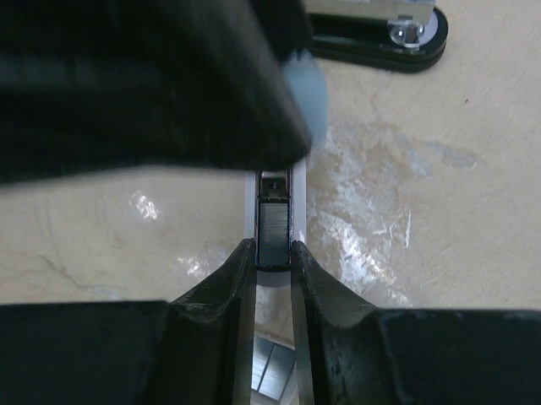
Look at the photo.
The point at (486, 39) and the point at (505, 289): which one is nearer to the camera?
Answer: The point at (505, 289).
Range to the point at (414, 162)?
Answer: 0.197 m.
How far into the scene is the point at (332, 129), counting from the camera?
Answer: 0.206 m.
i need the depth for the point at (183, 248)
Answer: 0.203 m.
How far into the scene is the point at (418, 35), counting from the camera?
Answer: 0.189 m.
What's the camera depth reading for the point at (505, 181)?
Answer: 0.189 m.
